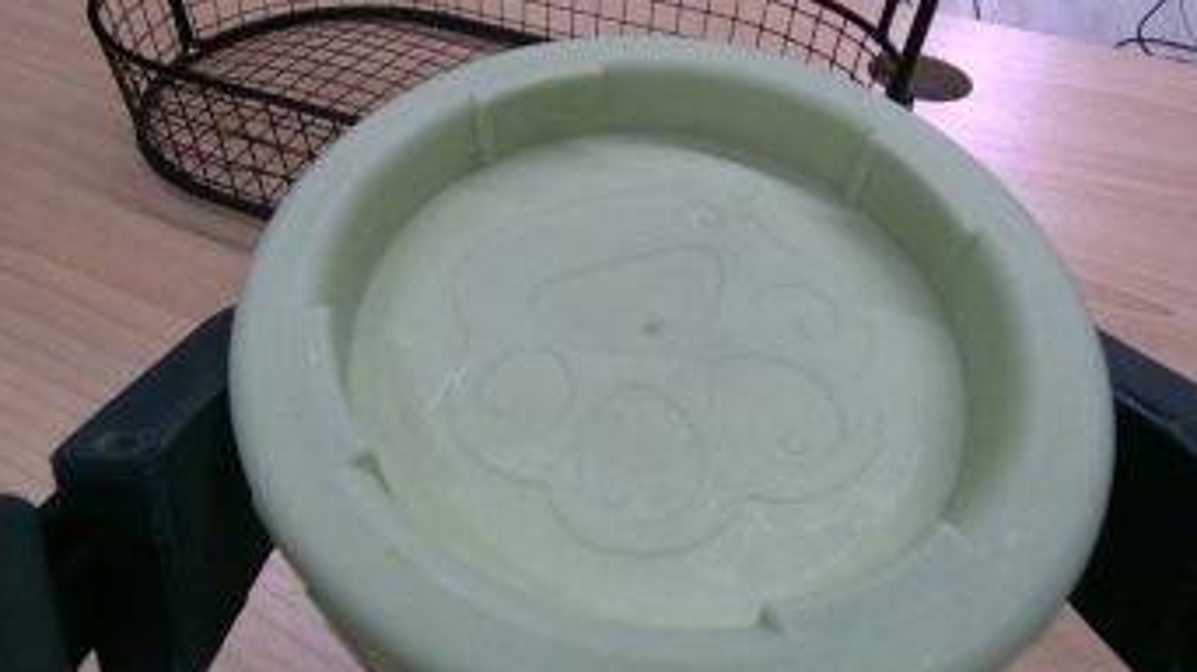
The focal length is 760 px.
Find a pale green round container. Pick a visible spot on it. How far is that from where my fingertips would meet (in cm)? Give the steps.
Where the fingertips would meet: at (625, 327), depth ≈ 11.2 cm
Pale green round container: at (673, 411), depth ≈ 7.1 cm
Ahead = object depth − fingertip depth = 7.1 − 11.2 = -4.1 cm
Right of the fingertips ≈ 0.1 cm
Down from the fingertips ≈ 0.5 cm
Straight-line distance = √(ahead² + right² + down²) = √((-4.1)² + 0.1² + 0.5²) = 4.1 cm
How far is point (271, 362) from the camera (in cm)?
6.4
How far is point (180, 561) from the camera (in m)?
0.063
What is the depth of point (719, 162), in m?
0.091
